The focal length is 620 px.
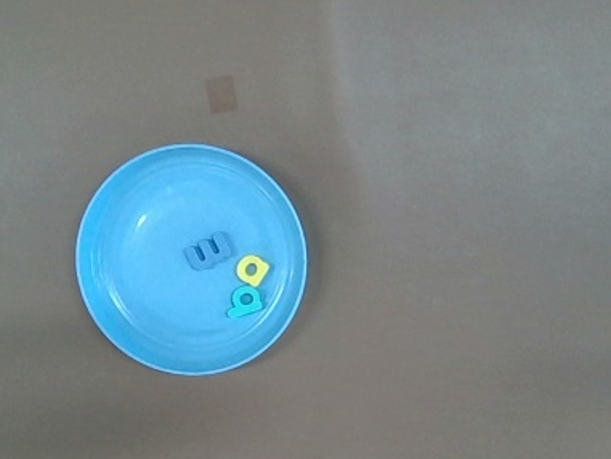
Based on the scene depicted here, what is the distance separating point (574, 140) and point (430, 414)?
0.274 m

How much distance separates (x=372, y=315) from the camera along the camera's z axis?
559 millimetres

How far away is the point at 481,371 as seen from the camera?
1.849ft

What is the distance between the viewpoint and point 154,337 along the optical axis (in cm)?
54.7

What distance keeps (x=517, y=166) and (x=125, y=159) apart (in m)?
0.343

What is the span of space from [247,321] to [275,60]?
0.749ft

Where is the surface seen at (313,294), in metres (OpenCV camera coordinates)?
(0.007, 0.059, 0.557)

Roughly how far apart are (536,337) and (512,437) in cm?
9.5

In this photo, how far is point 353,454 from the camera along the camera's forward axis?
0.565 m

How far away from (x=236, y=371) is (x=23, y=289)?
208mm

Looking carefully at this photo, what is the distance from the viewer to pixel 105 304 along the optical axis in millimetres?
537

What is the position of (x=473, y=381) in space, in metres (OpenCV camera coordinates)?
(0.153, 0.139, 0.564)

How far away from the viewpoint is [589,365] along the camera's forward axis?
0.565 m

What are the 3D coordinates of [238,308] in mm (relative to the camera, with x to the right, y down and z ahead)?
(-60, 71, 545)

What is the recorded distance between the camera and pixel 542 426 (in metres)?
0.567

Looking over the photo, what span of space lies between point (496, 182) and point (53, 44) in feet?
1.323

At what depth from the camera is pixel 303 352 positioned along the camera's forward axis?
1.834 ft

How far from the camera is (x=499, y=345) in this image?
0.563 meters
